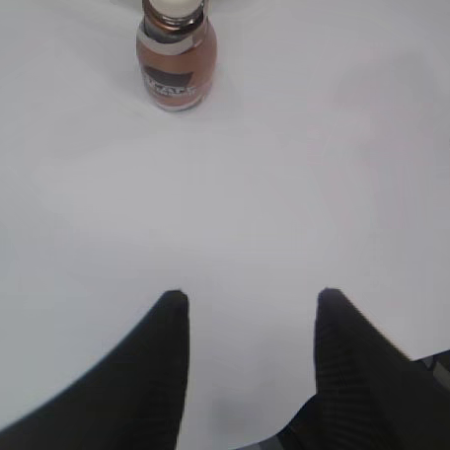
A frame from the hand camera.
Along the tool axis, the bottle sits beyond the tool tip by 21 cm.
With the gripper as reference, the bottle sits to the left.
Aligning the fingers with the bottle, as seen in the wrist camera, takes a vertical move of 6 cm up.
